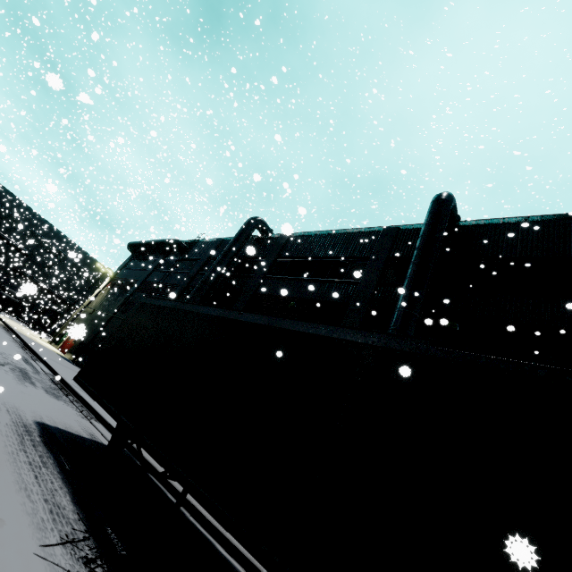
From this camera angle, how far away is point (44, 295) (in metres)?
49.7

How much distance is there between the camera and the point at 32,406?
8258mm

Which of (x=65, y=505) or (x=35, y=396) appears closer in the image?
(x=65, y=505)

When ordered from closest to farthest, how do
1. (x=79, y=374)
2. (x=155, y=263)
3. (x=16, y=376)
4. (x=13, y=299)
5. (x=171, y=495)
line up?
1. (x=171, y=495)
2. (x=79, y=374)
3. (x=16, y=376)
4. (x=155, y=263)
5. (x=13, y=299)

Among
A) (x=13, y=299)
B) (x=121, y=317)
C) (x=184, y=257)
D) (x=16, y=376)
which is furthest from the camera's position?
(x=13, y=299)

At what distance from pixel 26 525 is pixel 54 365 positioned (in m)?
16.9

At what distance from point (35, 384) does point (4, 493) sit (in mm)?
9067

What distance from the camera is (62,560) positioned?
3.32 meters

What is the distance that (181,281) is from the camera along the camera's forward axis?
83.0 feet

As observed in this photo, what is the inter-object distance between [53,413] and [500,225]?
19.0 meters

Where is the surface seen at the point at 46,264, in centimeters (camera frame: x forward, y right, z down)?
(4959, -4161, -380)

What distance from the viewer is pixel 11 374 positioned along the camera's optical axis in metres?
10.5

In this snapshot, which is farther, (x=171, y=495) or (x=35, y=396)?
(x=35, y=396)

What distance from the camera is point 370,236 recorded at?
1731 cm

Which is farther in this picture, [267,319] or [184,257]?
[184,257]

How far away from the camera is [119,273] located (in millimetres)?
34344

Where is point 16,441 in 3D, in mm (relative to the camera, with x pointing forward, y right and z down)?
(5605, -5281, 3039)

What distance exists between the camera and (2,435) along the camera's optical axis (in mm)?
5500

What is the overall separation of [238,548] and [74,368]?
20.7 meters

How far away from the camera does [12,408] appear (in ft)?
23.6

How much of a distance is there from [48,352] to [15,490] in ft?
73.3

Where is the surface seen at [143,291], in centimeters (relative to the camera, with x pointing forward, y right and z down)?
(2769, -1380, 56)

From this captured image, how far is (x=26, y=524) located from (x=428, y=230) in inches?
567
